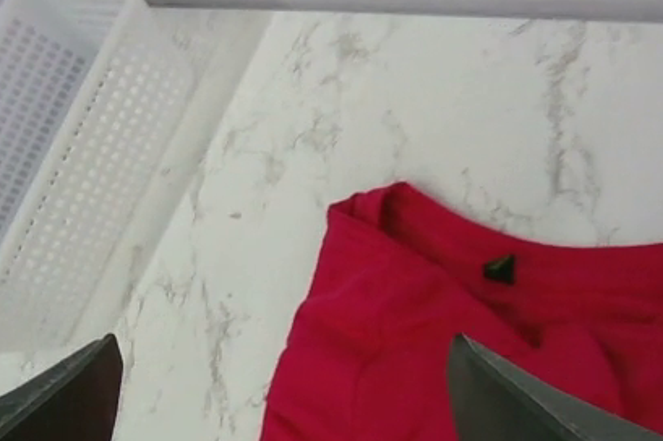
To push the small dark label at (500,271) away from the gripper, which side of it should your hand go on, right or left, as seen from the camera?
[a] left
[b] right
Answer: a
The small dark label at (500,271) lands on which side, right or left, if the image is flipped top-to-bottom?
[a] left
[b] right
Answer: b
